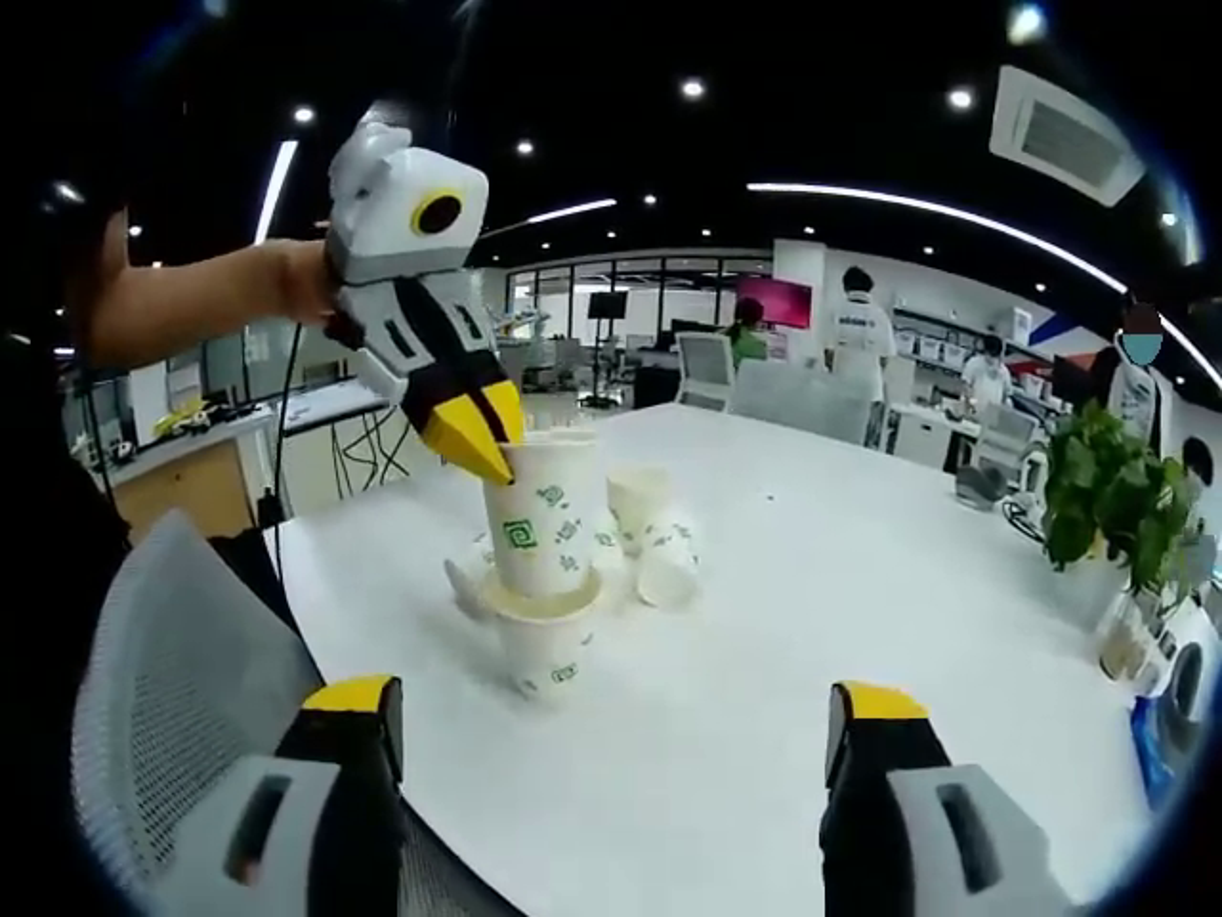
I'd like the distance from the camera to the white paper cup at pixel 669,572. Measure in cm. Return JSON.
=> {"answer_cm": 34.0}
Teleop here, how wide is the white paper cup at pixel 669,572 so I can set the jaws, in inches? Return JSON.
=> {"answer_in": 2.0}
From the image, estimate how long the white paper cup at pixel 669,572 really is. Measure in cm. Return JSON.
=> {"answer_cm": 8.4}
